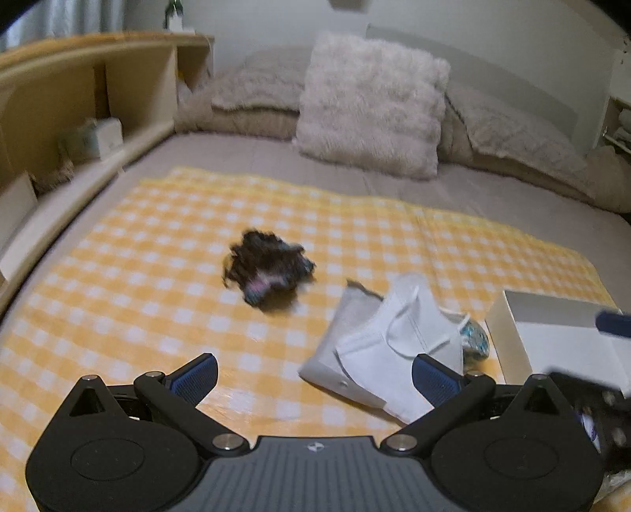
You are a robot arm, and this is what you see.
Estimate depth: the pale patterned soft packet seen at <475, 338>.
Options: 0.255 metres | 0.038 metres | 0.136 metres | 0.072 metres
0.255 metres
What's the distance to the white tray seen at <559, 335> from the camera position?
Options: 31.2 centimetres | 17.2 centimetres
31.2 centimetres
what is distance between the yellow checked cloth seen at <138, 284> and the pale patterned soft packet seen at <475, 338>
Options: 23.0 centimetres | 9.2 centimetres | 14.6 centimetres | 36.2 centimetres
36.2 centimetres
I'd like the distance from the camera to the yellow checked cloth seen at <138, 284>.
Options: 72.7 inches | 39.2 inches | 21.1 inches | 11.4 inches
11.4 inches
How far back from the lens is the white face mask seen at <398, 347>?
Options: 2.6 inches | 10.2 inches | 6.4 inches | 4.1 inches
10.2 inches
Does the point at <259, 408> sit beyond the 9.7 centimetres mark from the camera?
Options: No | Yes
Yes
